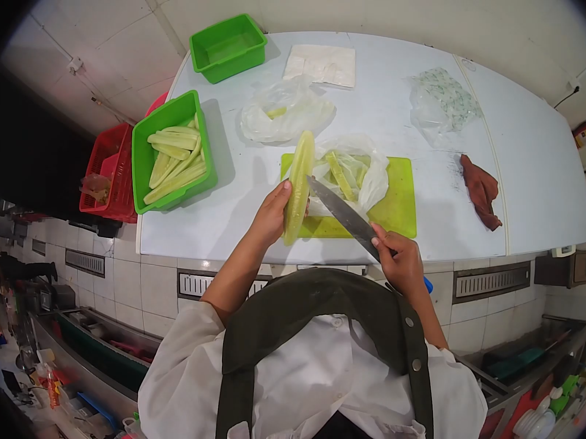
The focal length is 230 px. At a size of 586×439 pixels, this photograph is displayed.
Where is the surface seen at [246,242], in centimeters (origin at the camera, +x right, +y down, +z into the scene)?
(-7.7, 3.8, 36.6)

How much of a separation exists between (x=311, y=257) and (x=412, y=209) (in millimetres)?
269

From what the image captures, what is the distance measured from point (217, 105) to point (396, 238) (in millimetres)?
612

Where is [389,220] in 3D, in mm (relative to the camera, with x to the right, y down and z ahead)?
(224, 1, 492)

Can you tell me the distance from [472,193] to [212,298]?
67.6 centimetres

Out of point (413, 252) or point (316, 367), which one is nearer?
point (316, 367)

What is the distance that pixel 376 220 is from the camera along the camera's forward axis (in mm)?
496

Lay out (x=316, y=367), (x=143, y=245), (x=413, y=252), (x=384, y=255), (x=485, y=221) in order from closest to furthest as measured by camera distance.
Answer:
1. (x=316, y=367)
2. (x=413, y=252)
3. (x=384, y=255)
4. (x=485, y=221)
5. (x=143, y=245)

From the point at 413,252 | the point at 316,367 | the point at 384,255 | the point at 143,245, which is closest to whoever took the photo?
the point at 316,367

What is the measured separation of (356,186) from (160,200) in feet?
1.506

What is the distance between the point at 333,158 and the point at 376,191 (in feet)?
0.421

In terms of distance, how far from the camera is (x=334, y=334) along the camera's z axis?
0.211 metres

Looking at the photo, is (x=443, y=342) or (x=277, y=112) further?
(x=277, y=112)

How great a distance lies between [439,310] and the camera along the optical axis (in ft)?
4.155

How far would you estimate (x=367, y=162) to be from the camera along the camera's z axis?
0.513 meters

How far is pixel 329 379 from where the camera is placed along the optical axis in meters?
0.162

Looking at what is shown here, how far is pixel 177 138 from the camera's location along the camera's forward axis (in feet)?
1.790

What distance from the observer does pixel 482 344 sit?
118.3 centimetres

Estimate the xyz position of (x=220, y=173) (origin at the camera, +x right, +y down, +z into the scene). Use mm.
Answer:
(-187, -119, 554)

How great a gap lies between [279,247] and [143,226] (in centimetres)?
42.1

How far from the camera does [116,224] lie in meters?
1.561

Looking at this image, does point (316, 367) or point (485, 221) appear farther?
point (485, 221)

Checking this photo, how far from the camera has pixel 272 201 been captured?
35.9 centimetres
